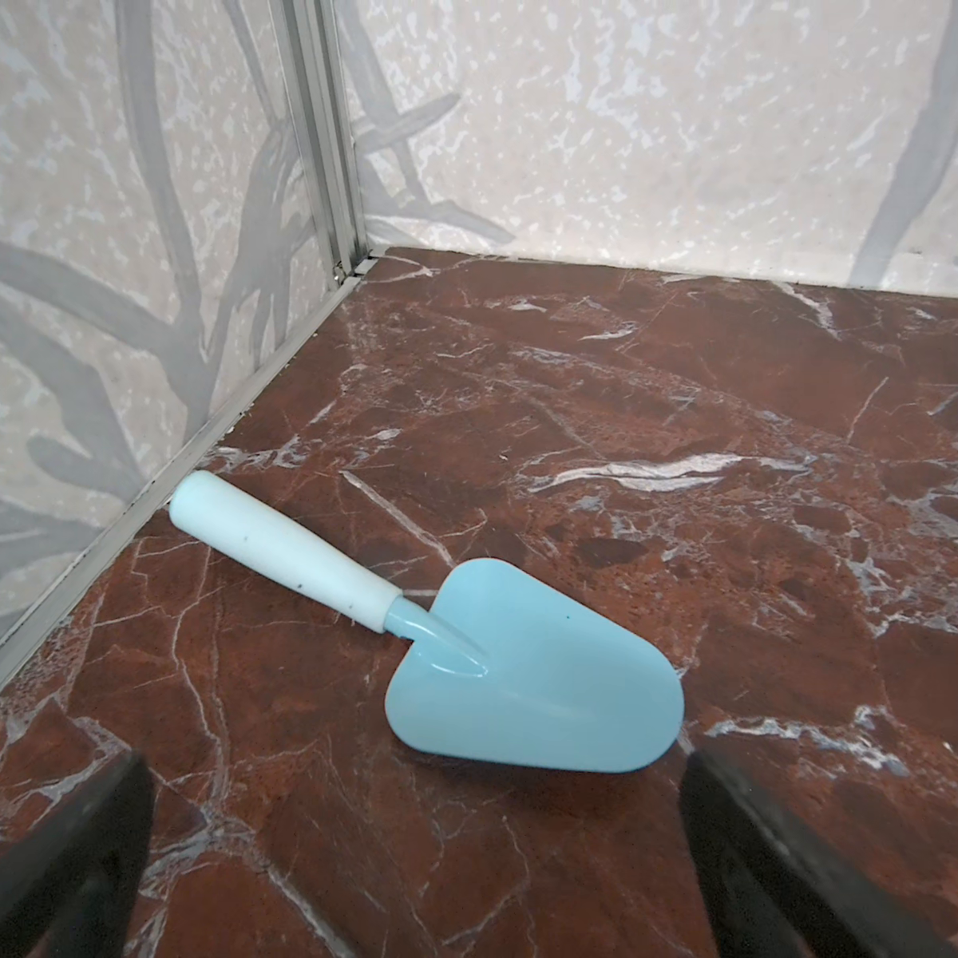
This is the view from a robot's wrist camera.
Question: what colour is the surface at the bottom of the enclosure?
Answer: It's reddish brown with white and grey veins.

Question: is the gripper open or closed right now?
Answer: open

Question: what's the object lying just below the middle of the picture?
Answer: a hand trowel

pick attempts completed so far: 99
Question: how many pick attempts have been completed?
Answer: 99 pick attempts

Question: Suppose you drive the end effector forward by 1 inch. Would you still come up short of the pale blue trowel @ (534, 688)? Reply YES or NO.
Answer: YES

